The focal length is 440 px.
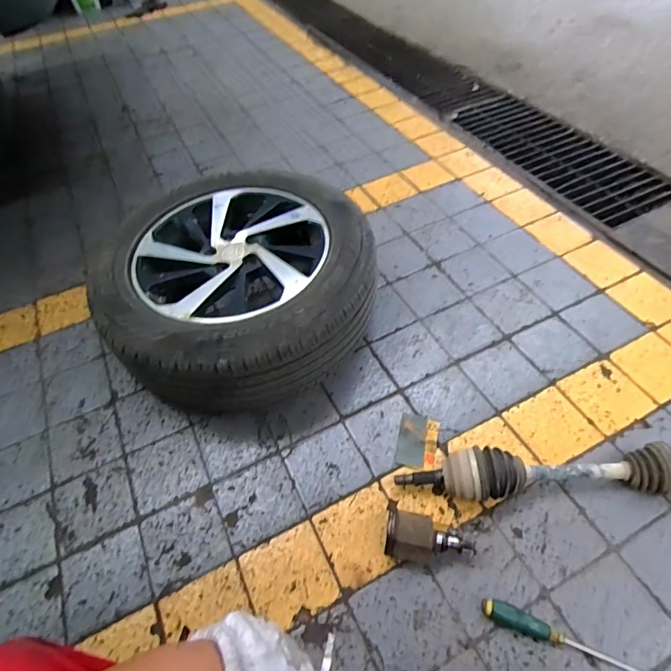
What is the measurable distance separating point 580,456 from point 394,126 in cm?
138.4

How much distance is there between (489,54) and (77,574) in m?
2.574

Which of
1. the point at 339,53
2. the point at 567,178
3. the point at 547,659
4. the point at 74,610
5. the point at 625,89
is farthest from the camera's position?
the point at 339,53

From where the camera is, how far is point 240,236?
104.9 cm

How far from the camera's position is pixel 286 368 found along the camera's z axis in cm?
88.4

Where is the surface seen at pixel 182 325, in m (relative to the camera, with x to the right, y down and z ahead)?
(-0.321, -0.020, 0.918)

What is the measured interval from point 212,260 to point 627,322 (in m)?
1.017

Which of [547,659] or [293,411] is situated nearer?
[547,659]

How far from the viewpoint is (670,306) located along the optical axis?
109.4cm

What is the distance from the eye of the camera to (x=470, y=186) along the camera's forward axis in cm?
144.6

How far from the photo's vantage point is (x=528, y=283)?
116.7 centimetres

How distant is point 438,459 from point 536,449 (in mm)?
201

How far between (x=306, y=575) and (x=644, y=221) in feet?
4.495

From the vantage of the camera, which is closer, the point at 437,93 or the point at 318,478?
the point at 318,478

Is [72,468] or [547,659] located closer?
[547,659]

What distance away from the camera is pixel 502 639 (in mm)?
716

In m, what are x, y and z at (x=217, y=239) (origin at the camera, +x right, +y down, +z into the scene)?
(-0.288, -0.234, 1.063)

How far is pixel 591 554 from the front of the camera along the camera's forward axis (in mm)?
776

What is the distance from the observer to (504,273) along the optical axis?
1.196 meters

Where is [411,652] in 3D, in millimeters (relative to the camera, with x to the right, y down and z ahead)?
(125, 520, 715)

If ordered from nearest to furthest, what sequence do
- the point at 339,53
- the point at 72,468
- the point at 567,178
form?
the point at 72,468, the point at 567,178, the point at 339,53

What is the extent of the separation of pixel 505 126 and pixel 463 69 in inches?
21.89

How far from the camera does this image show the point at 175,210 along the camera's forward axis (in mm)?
1100
